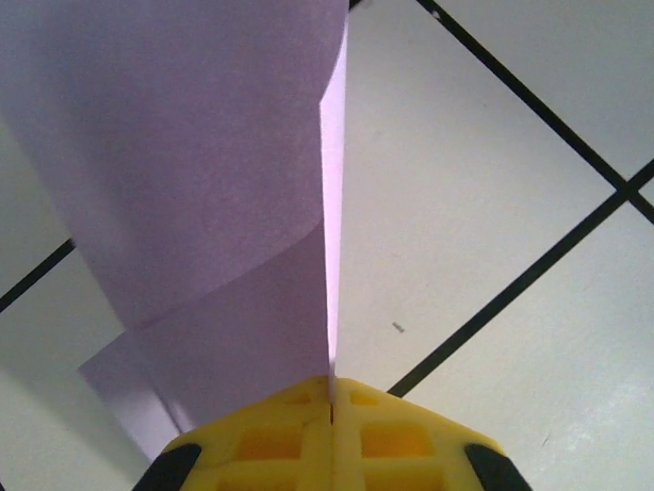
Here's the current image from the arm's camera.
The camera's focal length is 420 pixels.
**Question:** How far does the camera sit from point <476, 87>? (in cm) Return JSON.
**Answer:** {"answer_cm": 12.9}

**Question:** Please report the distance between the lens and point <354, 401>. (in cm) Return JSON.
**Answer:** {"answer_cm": 8.0}

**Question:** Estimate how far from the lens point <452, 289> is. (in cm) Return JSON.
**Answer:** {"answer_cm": 12.1}

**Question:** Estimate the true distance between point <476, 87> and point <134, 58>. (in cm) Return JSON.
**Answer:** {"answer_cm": 10.8}

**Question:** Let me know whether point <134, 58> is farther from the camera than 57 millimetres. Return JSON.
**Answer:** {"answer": true}

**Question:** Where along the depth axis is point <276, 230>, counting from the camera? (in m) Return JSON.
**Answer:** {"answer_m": 0.125}

